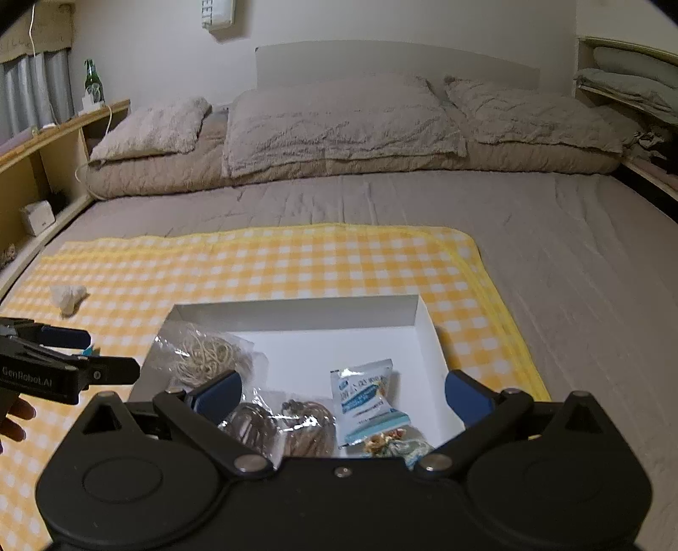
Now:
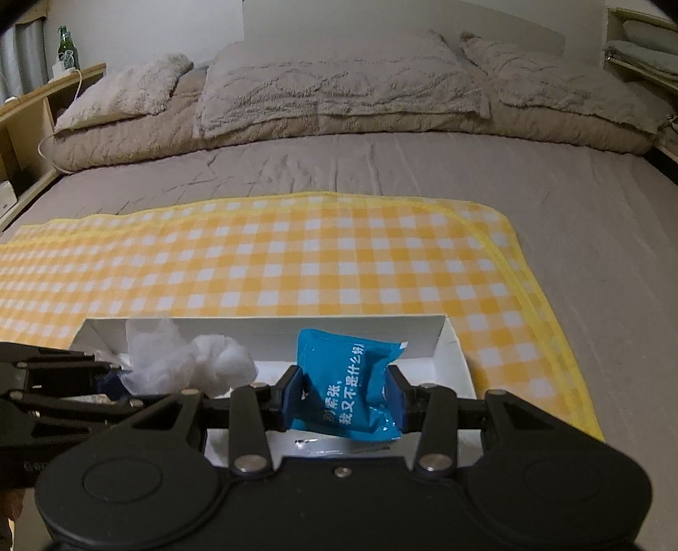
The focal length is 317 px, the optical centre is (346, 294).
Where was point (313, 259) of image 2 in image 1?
[332, 269]
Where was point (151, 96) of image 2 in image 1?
[181, 137]
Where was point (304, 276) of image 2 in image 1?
[327, 280]
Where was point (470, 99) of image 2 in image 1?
[449, 141]
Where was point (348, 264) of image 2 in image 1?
[356, 272]
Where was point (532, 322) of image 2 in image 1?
[485, 305]
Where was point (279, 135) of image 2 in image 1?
[294, 176]
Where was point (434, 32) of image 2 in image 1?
[420, 78]
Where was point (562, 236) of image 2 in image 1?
[516, 248]
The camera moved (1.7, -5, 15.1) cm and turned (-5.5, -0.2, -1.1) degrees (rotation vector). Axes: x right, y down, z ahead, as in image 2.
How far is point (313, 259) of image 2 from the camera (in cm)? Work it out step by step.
Match in image 1: (332, 269)
Lens distortion: small
Without the rotation = (332, 269) rotated by (5.5, 0.2, 1.1) degrees = (334, 238)
Shift in x = 334 - 313 = 21 px
Pixels from centre = 334 - 346 = -12 px
Depth = (focal length * move right - pixels from centre * move ahead) / shift = (317 * 1.7 - (-12) * 15.1) / 21 = (538.9 - (-181.2)) / 21 = 720.1 / 21 = 34.3 cm
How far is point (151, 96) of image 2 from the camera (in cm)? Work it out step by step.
Match in image 1: (181, 137)
Lens distortion: too large to triangulate
Depth ~ 59.0 cm
